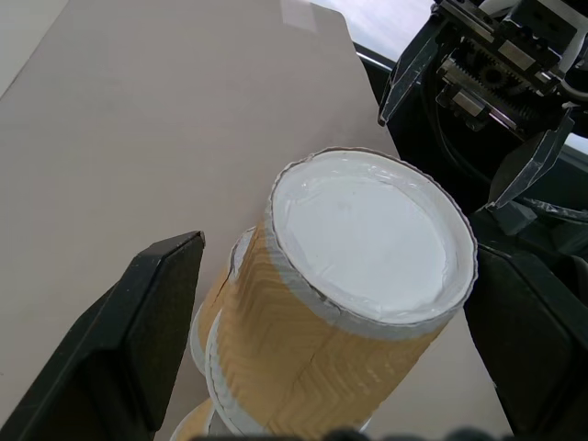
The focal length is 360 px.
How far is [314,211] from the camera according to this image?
0.08 m

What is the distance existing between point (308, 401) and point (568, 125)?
7.30 inches

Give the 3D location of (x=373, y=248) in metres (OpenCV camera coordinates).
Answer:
(0.017, 0.006, 0.081)

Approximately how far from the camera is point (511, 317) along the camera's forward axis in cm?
7.5

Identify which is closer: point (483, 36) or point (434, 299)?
point (434, 299)

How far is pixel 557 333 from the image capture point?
6.2 centimetres

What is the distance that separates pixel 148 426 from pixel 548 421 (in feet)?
0.24

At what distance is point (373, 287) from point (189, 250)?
0.154 ft

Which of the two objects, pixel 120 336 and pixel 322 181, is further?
pixel 322 181

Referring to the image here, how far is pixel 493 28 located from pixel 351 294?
0.18 metres

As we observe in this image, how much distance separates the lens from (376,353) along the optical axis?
2.81 inches

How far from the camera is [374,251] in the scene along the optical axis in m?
0.08

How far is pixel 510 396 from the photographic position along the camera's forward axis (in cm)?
7.4

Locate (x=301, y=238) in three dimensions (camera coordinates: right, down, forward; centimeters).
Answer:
(0.2, 0.4, 7.6)

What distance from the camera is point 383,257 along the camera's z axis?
0.261 feet

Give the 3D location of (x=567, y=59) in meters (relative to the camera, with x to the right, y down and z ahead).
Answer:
(0.133, -0.079, 0.176)

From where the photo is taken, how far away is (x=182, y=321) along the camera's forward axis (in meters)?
0.09

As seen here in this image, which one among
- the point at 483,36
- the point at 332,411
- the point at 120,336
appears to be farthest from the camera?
the point at 483,36

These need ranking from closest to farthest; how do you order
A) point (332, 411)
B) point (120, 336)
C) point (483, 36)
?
point (120, 336), point (332, 411), point (483, 36)

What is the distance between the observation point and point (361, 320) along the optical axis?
2.63 inches

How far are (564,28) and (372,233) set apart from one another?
180 mm

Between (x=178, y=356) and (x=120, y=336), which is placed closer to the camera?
(x=120, y=336)
